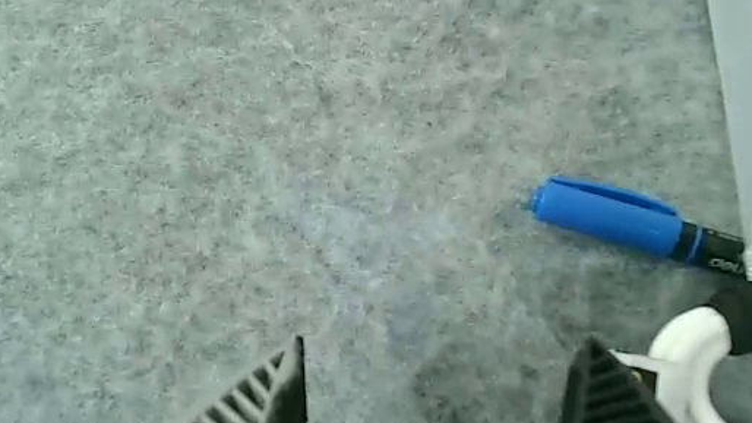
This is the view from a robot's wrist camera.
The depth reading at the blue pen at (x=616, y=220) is 18 centimeters.
